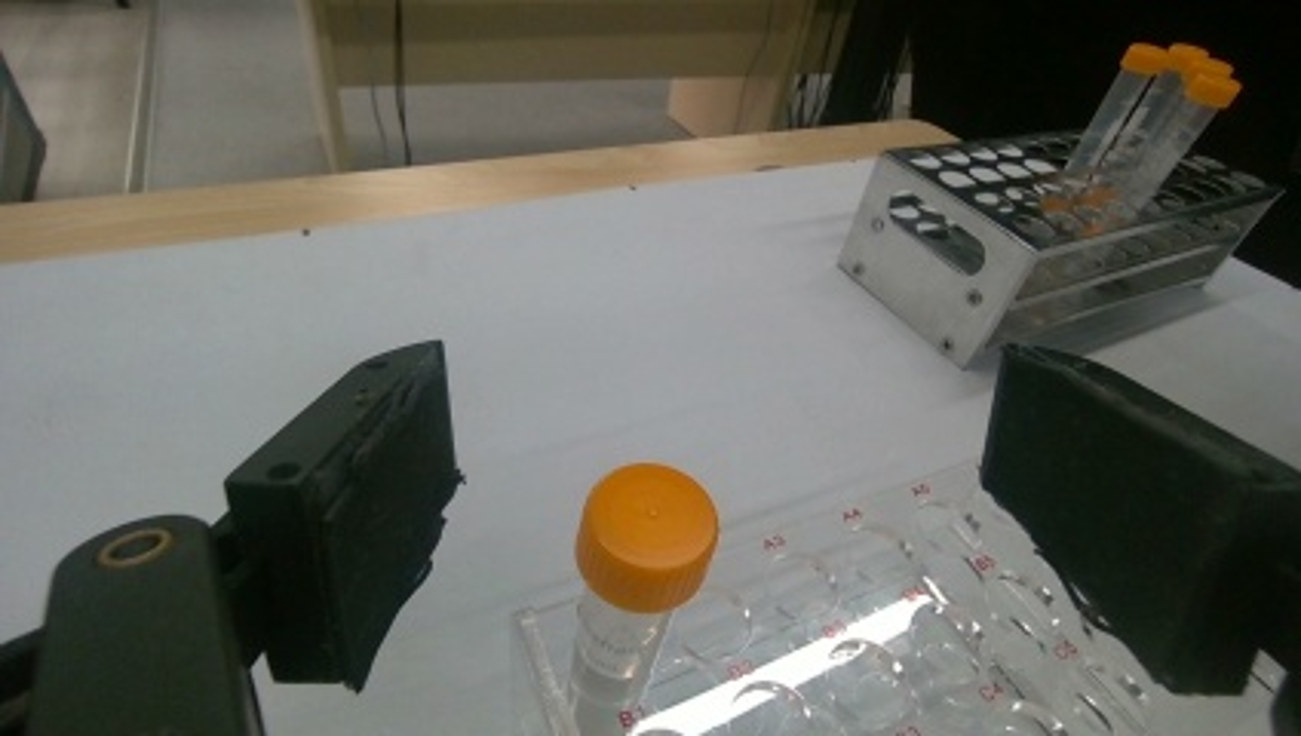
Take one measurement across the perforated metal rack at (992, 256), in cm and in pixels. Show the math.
Physical size ≈ 25.9 cm
Edges: (842, 266), (1254, 222)
Size in the image = √((1254 - 842)² + (266 - 222)²) = 414 px
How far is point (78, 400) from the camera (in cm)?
25.1
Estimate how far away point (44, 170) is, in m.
1.595
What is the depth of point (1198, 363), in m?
0.375
